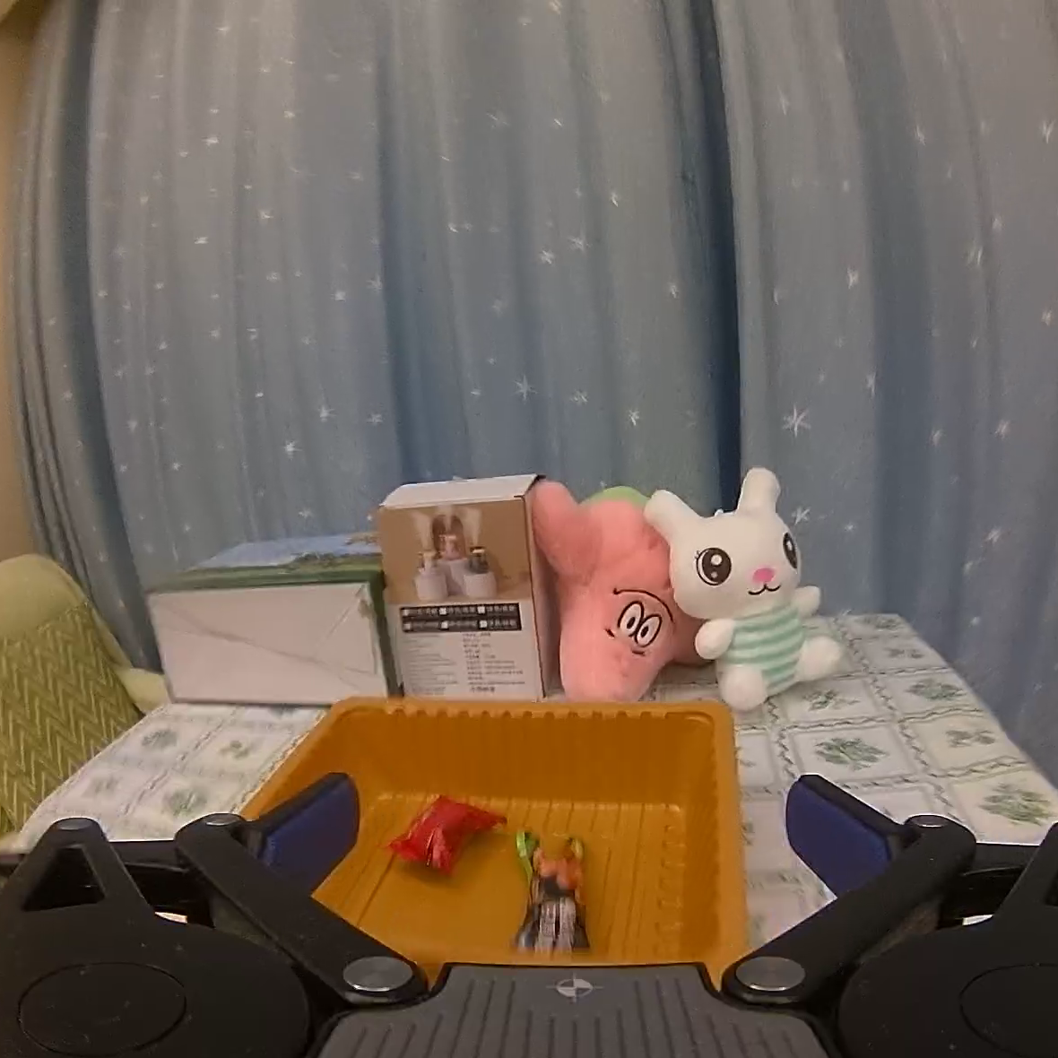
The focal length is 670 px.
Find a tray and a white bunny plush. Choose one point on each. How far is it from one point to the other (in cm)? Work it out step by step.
Tray: at (637, 778), depth ≈ 41.6 cm
White bunny plush: at (732, 564), depth ≈ 50.8 cm
Gap in the image plane ≈ 16.5 cm
Depth gap = 50.8 − 41.6 = 9.2 cm
Total distance = √(gap in the image plane² + depth gap²) = √(16.5² + 9.2²) = 18.9 cm
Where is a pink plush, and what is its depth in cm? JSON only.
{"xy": [621, 625], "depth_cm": 55.3}
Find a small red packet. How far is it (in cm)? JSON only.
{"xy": [447, 823], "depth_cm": 37.5}
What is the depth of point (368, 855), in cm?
39.2
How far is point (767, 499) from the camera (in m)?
0.547
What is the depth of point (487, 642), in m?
0.577
